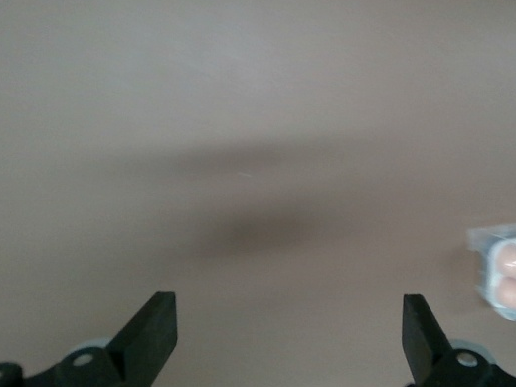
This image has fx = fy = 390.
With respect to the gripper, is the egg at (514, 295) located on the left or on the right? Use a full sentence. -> To bring the tool in line with the egg at (514, 295), nudge it right.
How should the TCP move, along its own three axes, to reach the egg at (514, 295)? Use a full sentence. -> It's 26.3 cm right, 14.3 cm down and 31.1 cm forward in the gripper's frame.
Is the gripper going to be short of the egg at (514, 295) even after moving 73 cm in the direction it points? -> no
